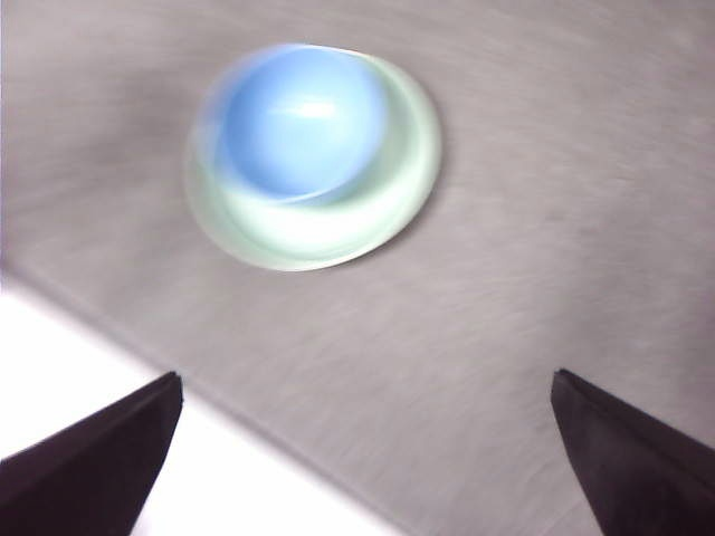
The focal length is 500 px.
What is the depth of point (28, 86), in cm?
53.8
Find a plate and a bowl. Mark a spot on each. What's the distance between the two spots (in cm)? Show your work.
Plate: pixel (336, 223), depth ≈ 40.8 cm
Bowl: pixel (299, 117), depth ≈ 42.8 cm
Offset across the image ≈ 9.7 cm
Depth offset = 42.8 - 40.8 = 2.0 cm
Straight-line distance = √(offset across the image² + depth offset²) = √(9.7² + 2.0²) = 9.9 cm
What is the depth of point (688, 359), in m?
0.339
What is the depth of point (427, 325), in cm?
37.9
